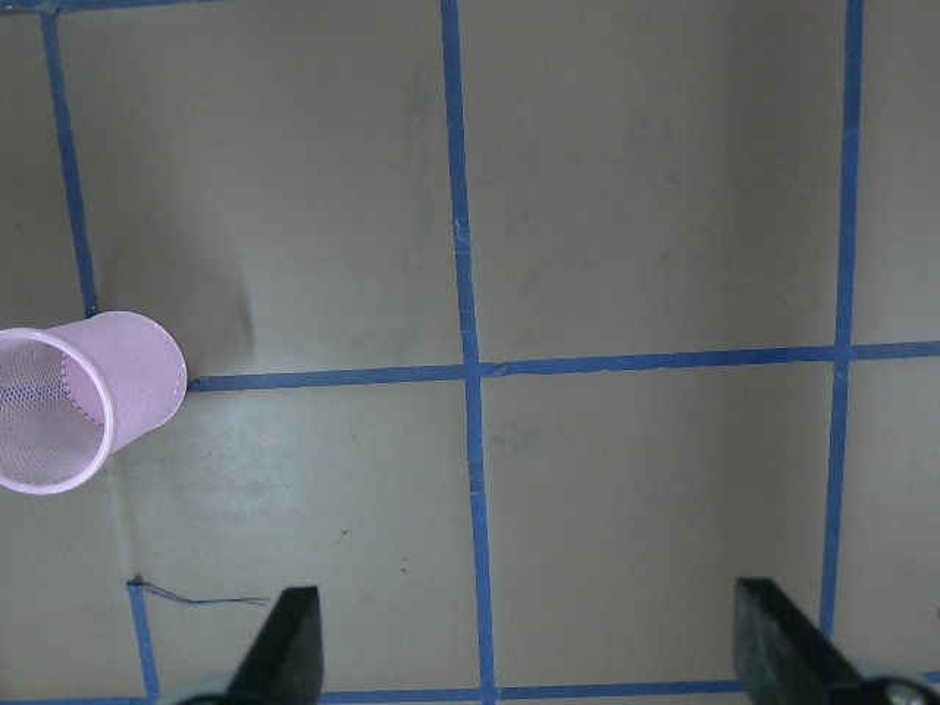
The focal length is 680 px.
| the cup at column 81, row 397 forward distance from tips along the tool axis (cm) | 29.3 |
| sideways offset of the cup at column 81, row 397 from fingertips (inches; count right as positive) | -10.7 |
